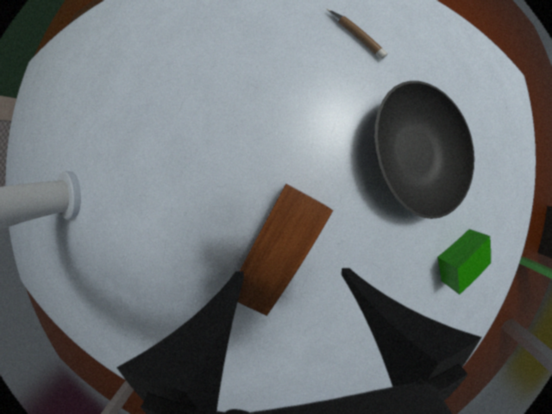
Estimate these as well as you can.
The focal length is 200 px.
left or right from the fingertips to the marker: right
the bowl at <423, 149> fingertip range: 8.7 in
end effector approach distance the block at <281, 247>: 2.6 in
